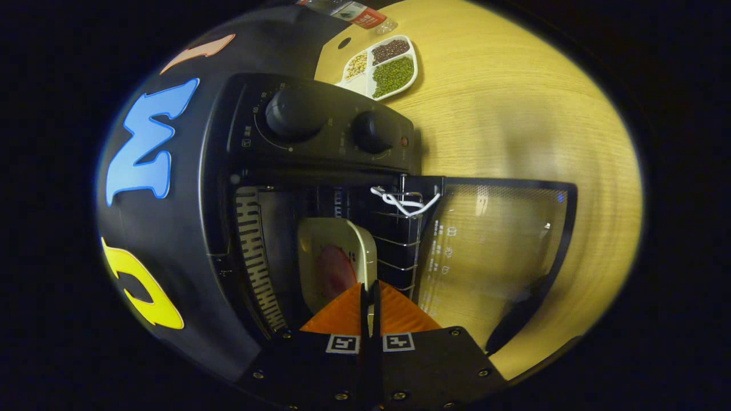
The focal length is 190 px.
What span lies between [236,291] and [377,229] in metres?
0.14

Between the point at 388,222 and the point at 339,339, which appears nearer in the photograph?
the point at 339,339

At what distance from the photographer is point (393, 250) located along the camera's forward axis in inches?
6.53

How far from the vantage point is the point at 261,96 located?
6.8 cm

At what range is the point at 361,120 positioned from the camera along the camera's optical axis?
117 mm

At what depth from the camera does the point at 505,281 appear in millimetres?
129

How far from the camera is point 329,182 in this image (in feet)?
0.39

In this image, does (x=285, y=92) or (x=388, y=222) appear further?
(x=388, y=222)

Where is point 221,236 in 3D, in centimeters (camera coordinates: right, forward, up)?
(-7.2, 6.8, -1.5)

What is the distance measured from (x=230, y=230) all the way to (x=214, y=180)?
3.0cm

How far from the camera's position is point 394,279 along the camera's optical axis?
166mm

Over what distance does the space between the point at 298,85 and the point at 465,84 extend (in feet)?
0.55

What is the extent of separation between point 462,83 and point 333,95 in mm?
144

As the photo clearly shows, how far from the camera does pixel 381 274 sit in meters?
0.18

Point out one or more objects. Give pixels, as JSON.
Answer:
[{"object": "bench", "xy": [514, 115]}, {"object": "plate", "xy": [334, 250]}]

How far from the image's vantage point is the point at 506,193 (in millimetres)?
129

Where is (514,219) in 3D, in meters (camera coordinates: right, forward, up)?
(0.132, 0.124, -0.010)

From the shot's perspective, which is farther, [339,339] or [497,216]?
[497,216]
